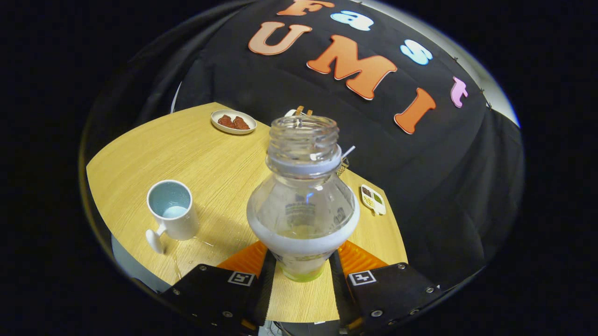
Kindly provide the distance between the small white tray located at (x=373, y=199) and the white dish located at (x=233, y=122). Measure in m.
Around 0.709 meters

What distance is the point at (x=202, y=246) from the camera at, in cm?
Around 20.5 centimeters

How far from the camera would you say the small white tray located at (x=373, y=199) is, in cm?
Around 60.4 centimeters

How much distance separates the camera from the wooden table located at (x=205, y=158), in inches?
Around 14.5 inches

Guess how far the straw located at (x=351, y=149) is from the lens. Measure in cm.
Around 61.6 centimeters

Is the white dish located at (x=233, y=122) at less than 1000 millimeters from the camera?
Yes

